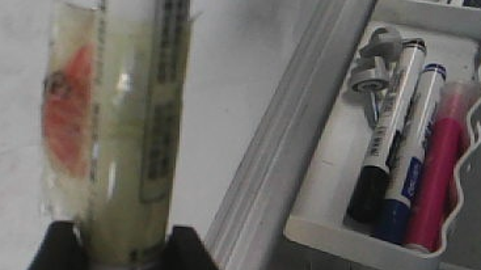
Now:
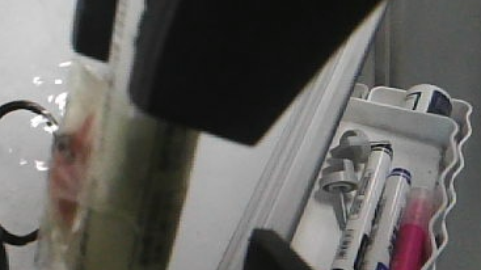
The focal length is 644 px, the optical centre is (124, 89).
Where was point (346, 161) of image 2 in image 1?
[377, 58]
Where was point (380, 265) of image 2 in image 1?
[414, 160]
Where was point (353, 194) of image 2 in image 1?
[384, 93]
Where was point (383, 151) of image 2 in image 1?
[416, 47]
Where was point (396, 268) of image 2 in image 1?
[431, 162]
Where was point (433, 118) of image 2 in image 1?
[469, 12]
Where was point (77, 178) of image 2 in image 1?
moved
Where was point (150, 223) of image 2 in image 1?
moved
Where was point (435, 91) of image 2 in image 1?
out of view
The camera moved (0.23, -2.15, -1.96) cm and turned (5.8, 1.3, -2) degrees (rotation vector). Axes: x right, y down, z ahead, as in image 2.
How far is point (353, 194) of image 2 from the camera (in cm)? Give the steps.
Match in image 1: (384, 93)
Lens distortion: small
With the camera's turn undone = (384, 93) rotated by (-5.8, -1.3, 2) degrees = (367, 167)
Shift in y = 167 - 194 = -27 px
Pixels from centre = 167 - 89 = 78 px
Depth = (focal length · move down - pixels from centre · move ahead) / shift = (644 · (-2.15) - 78 · (-1.96)) / (-27) = (-1384.6 - (-152.88)) / (-27) = -1231.72 / (-27) = 45.6 cm
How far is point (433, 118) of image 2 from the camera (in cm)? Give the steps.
Match in image 1: (469, 12)
Lens distortion: small
With the camera's turn undone = (469, 12) rotated by (-5.8, -1.3, 2) degrees = (450, 90)
Shift in y = 90 - 118 = -28 px
Pixels from centre = 90 - 89 = 1 px
Depth = (focal length · move down - pixels from centre · move ahead) / shift = (644 · (-2.15) - 1 · (-1.96)) / (-28) = (-1384.6 - (-1.96)) / (-28) = -1382.64 / (-28) = 49.4 cm
